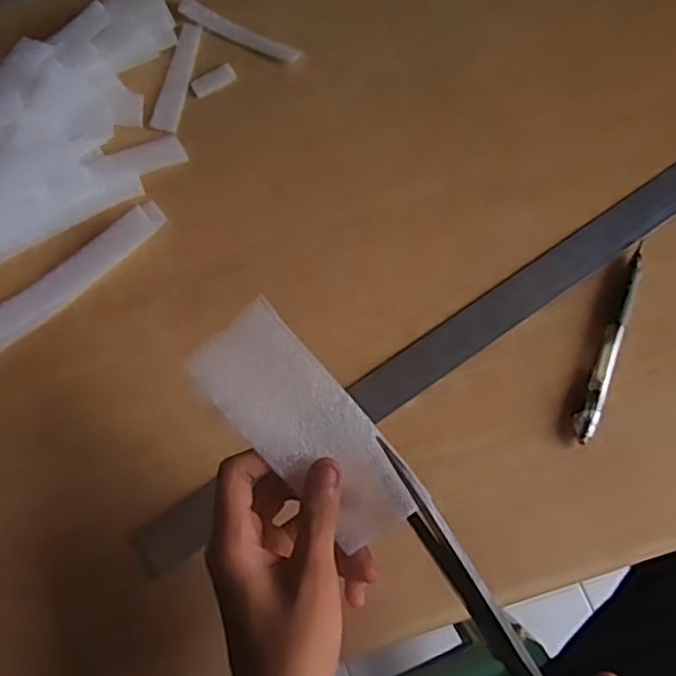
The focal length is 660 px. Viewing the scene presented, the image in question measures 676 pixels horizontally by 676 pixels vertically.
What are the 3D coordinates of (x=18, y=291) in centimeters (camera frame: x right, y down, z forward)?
(-23.0, -3.3, 46.0)

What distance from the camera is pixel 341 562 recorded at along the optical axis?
33.1 centimetres

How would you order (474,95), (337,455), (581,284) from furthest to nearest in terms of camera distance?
1. (474,95)
2. (581,284)
3. (337,455)

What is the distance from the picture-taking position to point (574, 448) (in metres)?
0.421

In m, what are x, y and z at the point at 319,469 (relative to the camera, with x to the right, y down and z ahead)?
(-0.009, 0.066, 0.328)

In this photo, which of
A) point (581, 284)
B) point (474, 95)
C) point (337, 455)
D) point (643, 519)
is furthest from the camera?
point (474, 95)

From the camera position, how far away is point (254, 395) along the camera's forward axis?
13.05 inches

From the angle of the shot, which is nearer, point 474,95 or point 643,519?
point 643,519

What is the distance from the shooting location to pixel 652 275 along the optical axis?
0.451 meters

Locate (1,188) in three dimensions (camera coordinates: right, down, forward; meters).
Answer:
(-0.239, -0.106, 0.454)

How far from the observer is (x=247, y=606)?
299mm

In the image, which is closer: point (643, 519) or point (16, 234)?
point (643, 519)

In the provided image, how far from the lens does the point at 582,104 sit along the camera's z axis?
522mm

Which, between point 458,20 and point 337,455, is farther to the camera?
point 458,20

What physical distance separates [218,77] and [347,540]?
1.227 ft

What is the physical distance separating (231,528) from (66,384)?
0.196m

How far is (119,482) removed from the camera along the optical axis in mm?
426

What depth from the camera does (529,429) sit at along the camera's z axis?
0.424 m

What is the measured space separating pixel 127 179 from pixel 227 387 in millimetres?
233

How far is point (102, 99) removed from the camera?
47.5 centimetres

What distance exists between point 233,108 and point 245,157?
4.4cm

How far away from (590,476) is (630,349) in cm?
8.7

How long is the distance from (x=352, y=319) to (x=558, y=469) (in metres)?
0.161
